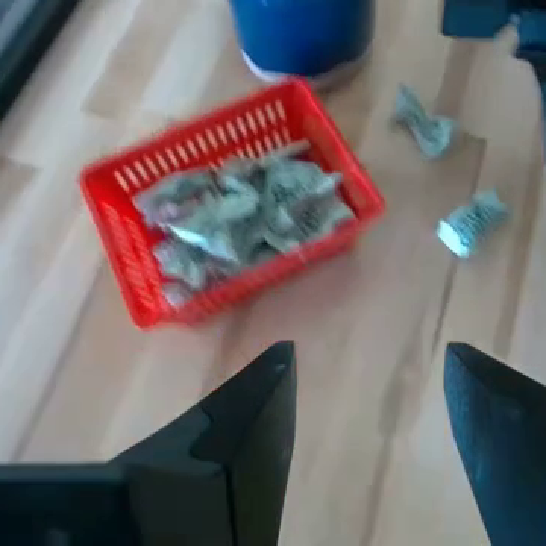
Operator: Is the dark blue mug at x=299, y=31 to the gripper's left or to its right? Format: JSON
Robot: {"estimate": "left"}
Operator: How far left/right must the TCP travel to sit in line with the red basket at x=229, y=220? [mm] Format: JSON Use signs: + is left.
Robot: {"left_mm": 68}
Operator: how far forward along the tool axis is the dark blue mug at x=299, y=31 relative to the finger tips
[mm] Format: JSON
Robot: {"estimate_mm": 259}
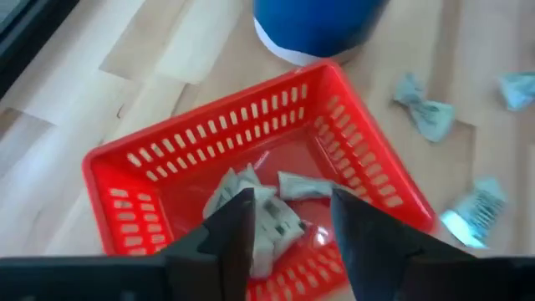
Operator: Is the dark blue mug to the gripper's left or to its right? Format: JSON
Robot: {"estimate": "right"}
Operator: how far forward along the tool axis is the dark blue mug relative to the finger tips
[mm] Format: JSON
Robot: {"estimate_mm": 102}
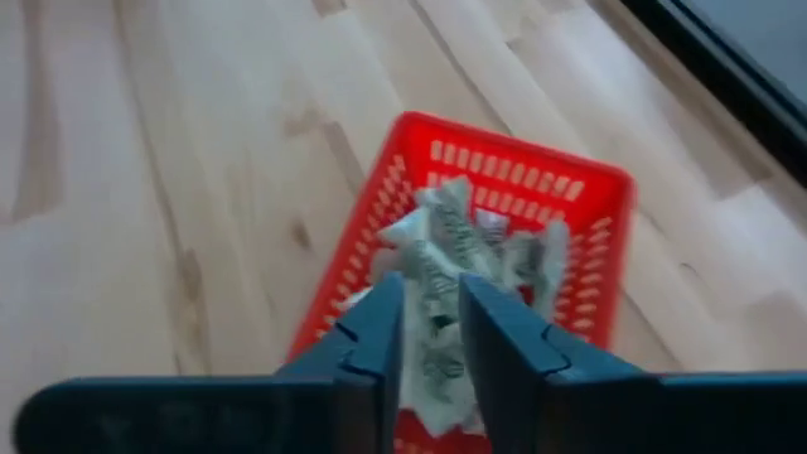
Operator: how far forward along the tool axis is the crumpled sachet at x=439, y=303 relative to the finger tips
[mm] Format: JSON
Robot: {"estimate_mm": 62}
